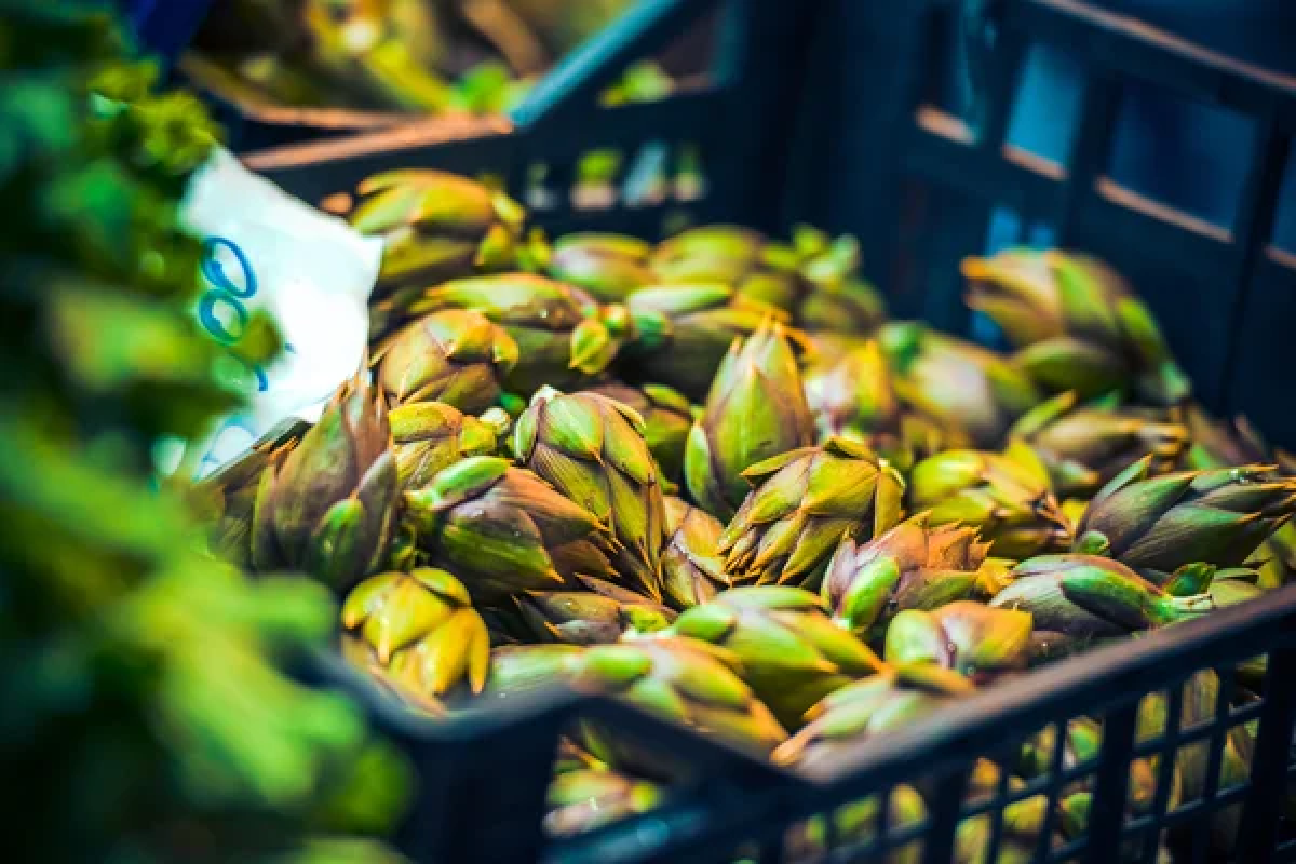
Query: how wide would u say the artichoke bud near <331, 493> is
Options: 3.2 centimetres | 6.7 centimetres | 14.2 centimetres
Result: 6.7 centimetres
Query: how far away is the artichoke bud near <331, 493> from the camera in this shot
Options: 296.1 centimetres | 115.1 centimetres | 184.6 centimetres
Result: 115.1 centimetres
